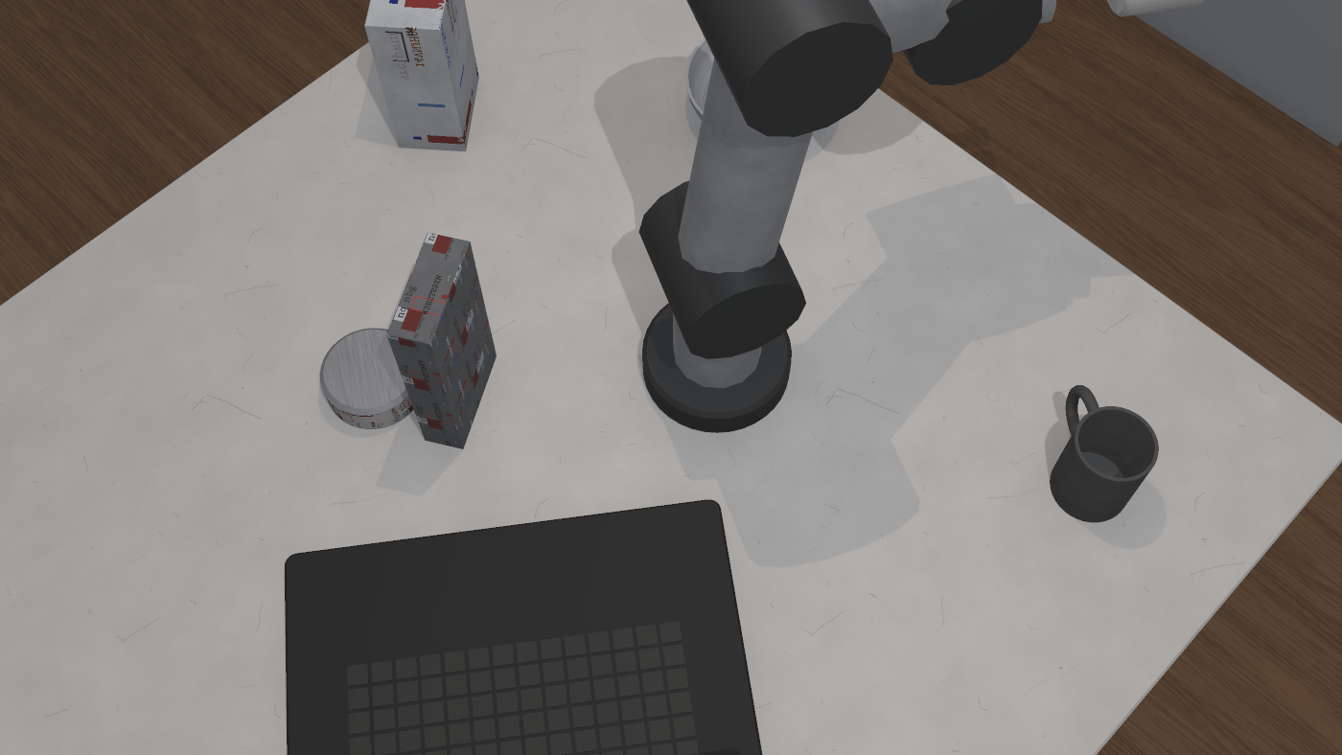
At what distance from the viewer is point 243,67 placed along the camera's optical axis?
2.595 metres

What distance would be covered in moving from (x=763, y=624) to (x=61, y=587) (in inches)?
22.52

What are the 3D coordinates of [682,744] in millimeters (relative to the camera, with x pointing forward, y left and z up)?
(1085, -9, -281)

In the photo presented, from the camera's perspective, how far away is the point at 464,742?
1086mm

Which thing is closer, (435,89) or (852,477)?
(852,477)

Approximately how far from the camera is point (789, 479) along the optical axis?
3.945ft

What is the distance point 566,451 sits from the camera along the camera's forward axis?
1215mm

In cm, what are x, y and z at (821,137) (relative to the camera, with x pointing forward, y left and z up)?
(137.1, -14.6, 23.2)

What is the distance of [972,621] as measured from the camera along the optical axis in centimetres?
114.4

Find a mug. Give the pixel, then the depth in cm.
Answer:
[1108,451], 119.7 cm

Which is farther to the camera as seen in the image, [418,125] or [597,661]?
[418,125]

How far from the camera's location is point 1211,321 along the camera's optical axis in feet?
7.668

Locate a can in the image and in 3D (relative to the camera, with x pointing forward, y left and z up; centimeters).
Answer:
(364,380), at (120.8, 26.0, -0.3)

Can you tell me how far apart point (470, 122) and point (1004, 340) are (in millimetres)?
547

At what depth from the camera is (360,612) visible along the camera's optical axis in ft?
3.727

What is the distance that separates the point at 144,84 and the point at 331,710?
1812 millimetres

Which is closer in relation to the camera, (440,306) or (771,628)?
(440,306)

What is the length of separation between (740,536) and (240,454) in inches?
17.02

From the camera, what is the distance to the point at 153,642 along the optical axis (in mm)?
1138
